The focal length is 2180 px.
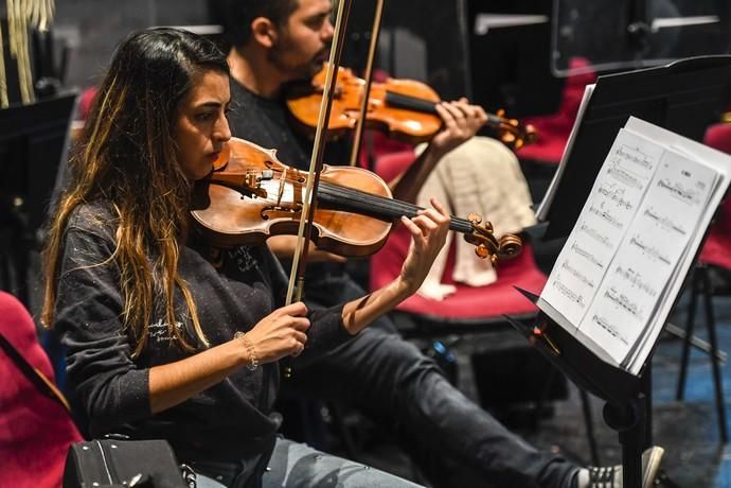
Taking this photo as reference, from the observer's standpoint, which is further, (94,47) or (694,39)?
(94,47)

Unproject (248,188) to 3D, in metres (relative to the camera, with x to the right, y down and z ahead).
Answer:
(-0.22, -0.10, 4.06)

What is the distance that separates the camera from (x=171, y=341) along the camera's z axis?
12.3ft

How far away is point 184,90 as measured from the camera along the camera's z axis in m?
3.77

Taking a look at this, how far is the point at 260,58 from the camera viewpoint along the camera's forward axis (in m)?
5.40

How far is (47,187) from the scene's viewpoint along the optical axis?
5894 millimetres

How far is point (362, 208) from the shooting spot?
416cm

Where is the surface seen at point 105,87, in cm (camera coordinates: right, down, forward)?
(-46, -28, 387)

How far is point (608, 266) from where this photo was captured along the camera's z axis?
139 inches

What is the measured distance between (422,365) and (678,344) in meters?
3.14

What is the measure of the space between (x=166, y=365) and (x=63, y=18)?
7.64 meters

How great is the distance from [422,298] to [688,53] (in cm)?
248

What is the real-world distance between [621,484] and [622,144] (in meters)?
1.25

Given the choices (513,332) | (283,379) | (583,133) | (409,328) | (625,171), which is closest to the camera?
(625,171)

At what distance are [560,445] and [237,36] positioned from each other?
201 cm

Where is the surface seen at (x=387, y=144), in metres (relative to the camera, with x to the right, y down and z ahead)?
(0.08, -0.38, 8.40)

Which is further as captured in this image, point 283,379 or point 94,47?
point 94,47

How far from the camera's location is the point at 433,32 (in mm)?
8340

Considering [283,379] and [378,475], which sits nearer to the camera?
[378,475]

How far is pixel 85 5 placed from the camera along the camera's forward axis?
36.7 feet

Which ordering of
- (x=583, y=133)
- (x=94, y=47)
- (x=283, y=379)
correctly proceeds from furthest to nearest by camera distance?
(x=94, y=47) > (x=283, y=379) > (x=583, y=133)

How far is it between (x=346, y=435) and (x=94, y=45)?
5104mm

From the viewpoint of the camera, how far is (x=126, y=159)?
3.83 metres
